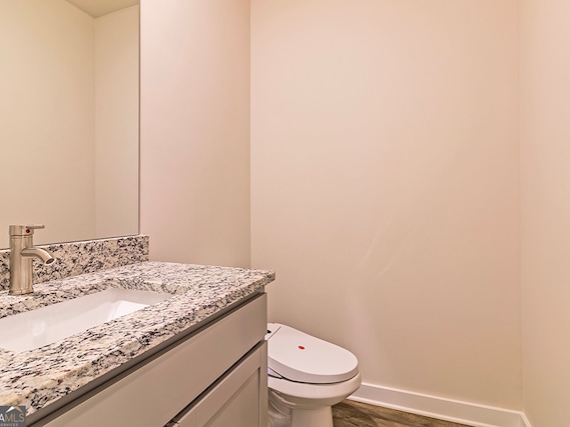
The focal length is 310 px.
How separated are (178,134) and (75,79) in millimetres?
439

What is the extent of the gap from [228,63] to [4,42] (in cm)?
116

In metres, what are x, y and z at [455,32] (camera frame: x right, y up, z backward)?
(0.90, 0.96, -1.63)

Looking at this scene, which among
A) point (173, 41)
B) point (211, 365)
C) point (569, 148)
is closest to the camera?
point (211, 365)

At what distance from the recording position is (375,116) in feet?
5.81

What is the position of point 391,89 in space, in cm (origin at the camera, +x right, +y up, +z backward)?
(60, 70, -174)

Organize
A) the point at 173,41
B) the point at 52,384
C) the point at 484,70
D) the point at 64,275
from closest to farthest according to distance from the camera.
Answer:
1. the point at 52,384
2. the point at 64,275
3. the point at 173,41
4. the point at 484,70

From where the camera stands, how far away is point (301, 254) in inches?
75.9

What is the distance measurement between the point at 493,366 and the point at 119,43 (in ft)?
7.38

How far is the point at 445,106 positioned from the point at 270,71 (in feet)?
3.52

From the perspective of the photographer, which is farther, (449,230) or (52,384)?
(449,230)

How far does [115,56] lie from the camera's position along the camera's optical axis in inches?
43.7

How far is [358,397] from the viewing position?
5.92 ft

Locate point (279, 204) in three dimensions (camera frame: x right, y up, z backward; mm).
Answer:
(-34, 58, -1980)

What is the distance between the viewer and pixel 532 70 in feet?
4.55

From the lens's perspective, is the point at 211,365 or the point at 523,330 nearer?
the point at 211,365

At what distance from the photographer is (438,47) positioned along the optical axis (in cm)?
166

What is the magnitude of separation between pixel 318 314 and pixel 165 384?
4.62 ft

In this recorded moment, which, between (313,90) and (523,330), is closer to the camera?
(523,330)

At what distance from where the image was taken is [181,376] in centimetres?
62

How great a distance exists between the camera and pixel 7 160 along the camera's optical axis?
81 cm

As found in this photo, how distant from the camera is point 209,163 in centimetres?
159

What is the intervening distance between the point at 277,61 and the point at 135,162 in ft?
4.06
